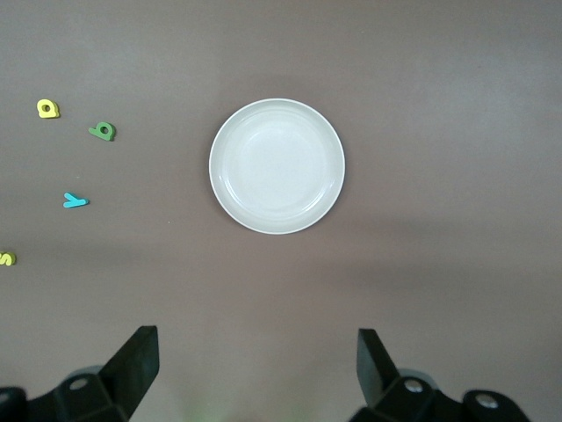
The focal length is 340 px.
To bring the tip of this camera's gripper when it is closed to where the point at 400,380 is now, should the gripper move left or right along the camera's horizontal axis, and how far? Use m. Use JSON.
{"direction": "right", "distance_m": 0.049}

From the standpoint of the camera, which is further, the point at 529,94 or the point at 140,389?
the point at 529,94

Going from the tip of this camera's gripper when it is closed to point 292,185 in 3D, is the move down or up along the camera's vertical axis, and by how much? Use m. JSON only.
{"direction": "up", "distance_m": 0.101}

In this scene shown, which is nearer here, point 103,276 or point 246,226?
point 246,226

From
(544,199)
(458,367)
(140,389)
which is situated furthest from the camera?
(458,367)

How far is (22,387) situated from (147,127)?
1.704 feet

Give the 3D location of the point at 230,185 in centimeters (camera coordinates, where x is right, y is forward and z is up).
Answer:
(-8.0, 51.5, 4.1)

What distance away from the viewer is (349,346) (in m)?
0.594

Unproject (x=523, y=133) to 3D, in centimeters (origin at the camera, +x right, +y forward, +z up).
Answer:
(37.0, 51.7, 12.2)

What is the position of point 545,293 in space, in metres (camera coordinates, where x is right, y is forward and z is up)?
(0.451, 0.579, -0.139)

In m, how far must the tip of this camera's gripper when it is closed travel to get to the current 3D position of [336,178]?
0.373

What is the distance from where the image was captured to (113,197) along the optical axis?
0.525 meters

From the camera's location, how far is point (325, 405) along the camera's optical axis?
623 mm

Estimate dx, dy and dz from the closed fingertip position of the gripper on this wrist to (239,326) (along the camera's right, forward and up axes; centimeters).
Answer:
(-6.4, 41.8, -13.6)

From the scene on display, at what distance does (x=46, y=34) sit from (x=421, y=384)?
1.972 ft

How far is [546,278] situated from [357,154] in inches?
15.50

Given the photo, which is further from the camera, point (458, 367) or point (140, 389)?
point (458, 367)

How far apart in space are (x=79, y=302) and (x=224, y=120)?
39.0cm

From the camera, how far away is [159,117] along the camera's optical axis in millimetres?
499

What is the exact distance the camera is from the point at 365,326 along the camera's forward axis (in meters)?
0.585

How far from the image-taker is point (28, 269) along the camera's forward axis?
549 mm

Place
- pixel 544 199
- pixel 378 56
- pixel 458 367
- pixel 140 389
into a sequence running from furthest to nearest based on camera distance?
pixel 458 367 > pixel 544 199 > pixel 378 56 > pixel 140 389

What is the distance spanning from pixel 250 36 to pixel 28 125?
1.153ft

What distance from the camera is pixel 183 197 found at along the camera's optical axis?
1.731ft

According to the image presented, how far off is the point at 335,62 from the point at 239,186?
0.751 ft

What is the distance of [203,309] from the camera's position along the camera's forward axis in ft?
1.879

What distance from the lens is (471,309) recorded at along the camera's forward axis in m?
0.582
